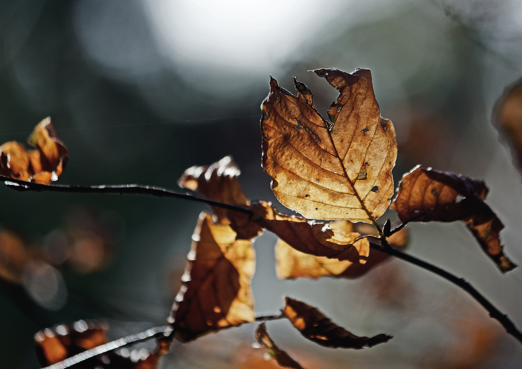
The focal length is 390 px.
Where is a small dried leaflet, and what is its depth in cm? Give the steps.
Location: (330, 149)
Opposite edges: (295, 80), (367, 222)
Span in pixels = sqrt((367 - 295)**2 + (222 - 80)**2) = 159 px
Actual span ~ 5.7 cm
Distance = focal length * actual span / span in pixels = 390 * 5.7 / 159 = 14.0 cm
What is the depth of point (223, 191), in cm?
17.6
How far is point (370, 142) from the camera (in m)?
0.14
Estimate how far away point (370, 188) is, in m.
0.14
